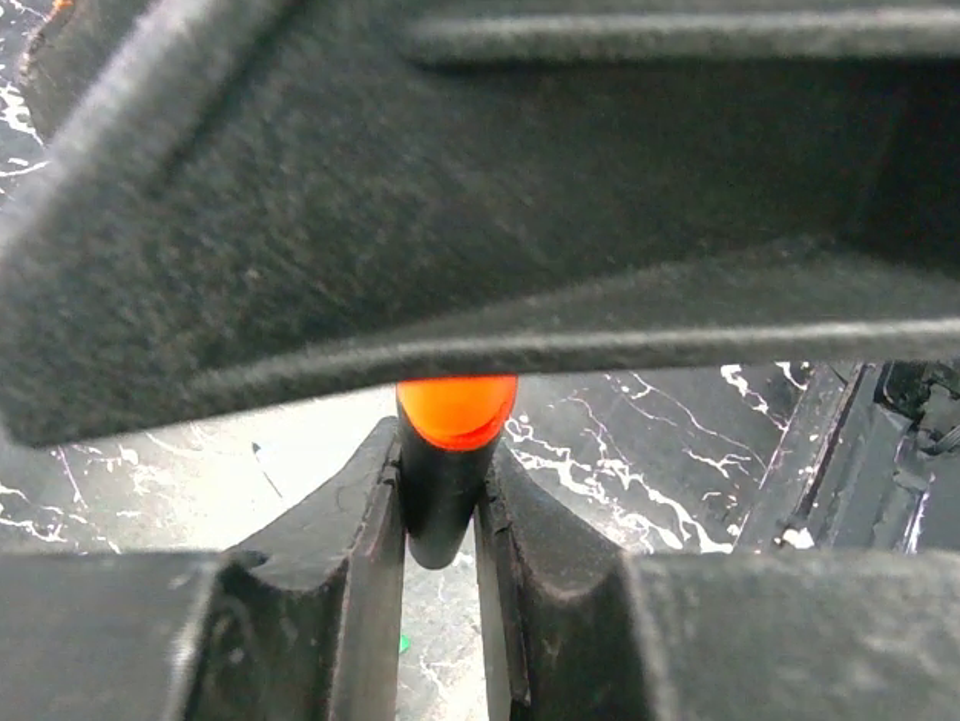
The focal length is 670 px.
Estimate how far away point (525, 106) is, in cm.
4.3
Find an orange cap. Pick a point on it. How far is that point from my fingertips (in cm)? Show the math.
Where the fingertips would meet: pixel (440, 438), depth ≈ 14.9 cm
Orange cap: pixel (456, 407), depth ≈ 9.0 cm
Ahead = object depth - fingertip depth = 9.0 - 14.9 = -5.9 cm
Right of the fingertips ≈ 0.3 cm
Down from the fingertips ≈ -1.1 cm
Total distance = √(ahead² + right² + down²) = √((-5.9)² + 0.3² + (-1.1)²) = 6.0 cm
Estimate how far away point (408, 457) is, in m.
0.106
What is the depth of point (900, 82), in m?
0.053
